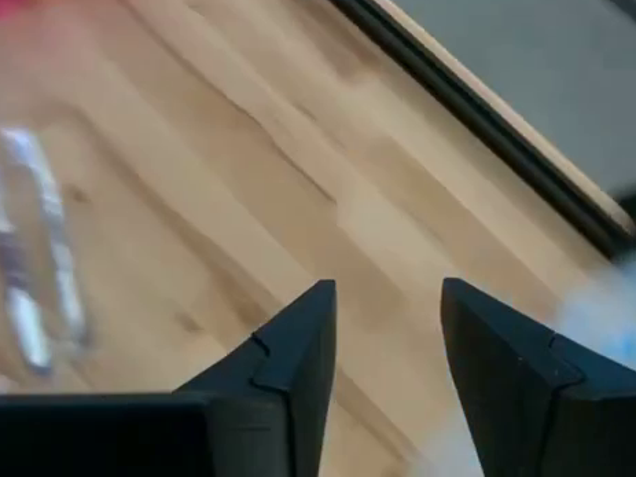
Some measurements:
Q1. Lateral offset direction of the purple-accented toothbrush at (24, 311) relative to the TCP: left or right?
A1. Left

Q2. distance from camera to the purple-accented toothbrush at (24, 311), in meters?
A2. 0.342m

